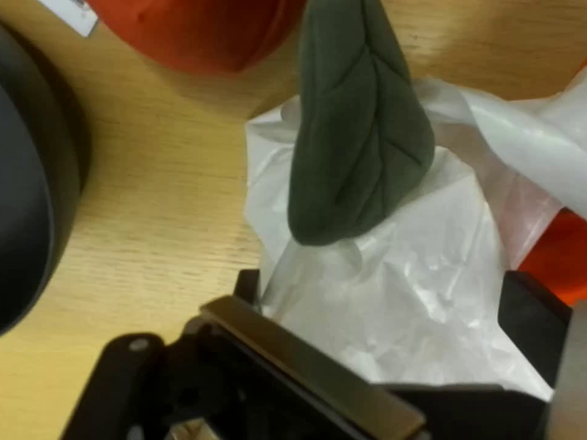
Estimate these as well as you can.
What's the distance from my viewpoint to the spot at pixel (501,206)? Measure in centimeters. 17.8cm
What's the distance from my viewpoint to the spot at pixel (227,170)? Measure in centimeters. 22.3cm
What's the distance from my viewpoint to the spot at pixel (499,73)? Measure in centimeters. 19.3cm
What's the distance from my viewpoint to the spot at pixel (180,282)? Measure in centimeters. 25.5cm
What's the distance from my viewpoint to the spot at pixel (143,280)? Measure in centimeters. 25.6cm
